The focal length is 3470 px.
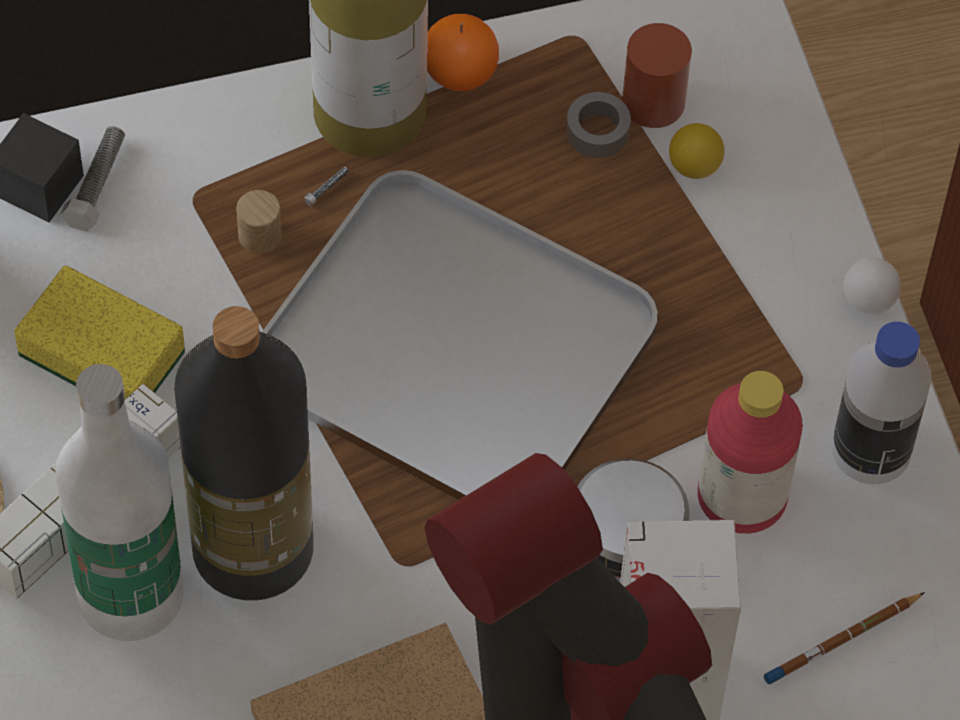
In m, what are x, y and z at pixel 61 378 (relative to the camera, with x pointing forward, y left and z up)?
(2.574, 0.310, -0.014)

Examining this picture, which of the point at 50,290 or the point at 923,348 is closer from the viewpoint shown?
the point at 50,290

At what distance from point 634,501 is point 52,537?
41.6 cm

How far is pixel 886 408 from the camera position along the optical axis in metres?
2.450

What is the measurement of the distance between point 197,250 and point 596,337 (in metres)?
0.311

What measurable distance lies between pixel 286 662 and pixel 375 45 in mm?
458

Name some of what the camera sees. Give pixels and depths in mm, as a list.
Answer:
- ball [696, 151]: 2642 mm
- bolt [325, 187]: 2656 mm

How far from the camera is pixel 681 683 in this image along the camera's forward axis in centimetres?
207.5

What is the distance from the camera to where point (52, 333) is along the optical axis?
255.4cm

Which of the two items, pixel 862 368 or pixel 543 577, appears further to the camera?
pixel 862 368

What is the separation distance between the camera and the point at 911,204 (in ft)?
11.250

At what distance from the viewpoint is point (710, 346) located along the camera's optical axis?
2600 millimetres

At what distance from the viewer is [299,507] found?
7.896 feet

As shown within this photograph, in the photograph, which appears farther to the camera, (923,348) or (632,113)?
(923,348)

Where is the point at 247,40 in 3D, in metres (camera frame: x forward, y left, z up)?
(3.143, 0.211, 0.289)

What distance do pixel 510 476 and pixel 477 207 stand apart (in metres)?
0.683

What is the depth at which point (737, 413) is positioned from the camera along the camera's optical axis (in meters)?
2.422

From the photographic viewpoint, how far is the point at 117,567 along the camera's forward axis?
2.369 metres
